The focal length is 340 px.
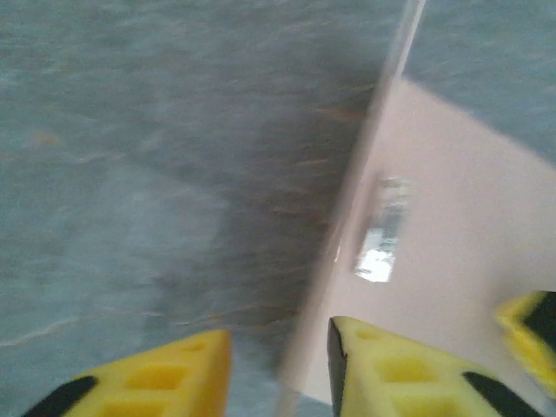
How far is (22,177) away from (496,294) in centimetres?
41.3

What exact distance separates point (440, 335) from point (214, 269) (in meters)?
0.207

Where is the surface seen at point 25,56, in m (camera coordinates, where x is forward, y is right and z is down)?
(0.259, -0.190, -0.117)

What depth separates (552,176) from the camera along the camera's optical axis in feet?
1.215

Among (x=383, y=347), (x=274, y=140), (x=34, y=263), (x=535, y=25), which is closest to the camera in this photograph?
(x=383, y=347)

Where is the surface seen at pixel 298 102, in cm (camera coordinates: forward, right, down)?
(31.0, 2.2, -9.8)

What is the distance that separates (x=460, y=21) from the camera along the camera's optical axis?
0.384 m

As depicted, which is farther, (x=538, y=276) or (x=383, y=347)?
(x=538, y=276)

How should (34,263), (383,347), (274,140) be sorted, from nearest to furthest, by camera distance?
(383,347)
(34,263)
(274,140)

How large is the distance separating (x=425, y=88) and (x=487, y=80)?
0.087 m

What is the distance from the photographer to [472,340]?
1.004 ft

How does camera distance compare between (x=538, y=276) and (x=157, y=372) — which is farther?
(x=538, y=276)

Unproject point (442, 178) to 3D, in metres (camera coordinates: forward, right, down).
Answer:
(0.332, 0.165, -0.030)

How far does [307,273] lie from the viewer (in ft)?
0.920

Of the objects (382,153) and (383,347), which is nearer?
(383,347)

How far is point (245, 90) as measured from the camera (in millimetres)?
299

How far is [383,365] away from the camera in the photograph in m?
0.068

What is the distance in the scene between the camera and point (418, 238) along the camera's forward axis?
1.025 ft

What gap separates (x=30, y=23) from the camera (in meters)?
0.265

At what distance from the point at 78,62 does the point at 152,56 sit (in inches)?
2.23

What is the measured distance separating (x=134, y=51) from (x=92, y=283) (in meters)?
0.188

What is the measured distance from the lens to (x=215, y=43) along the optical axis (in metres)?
0.301

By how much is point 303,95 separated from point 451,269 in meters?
0.211
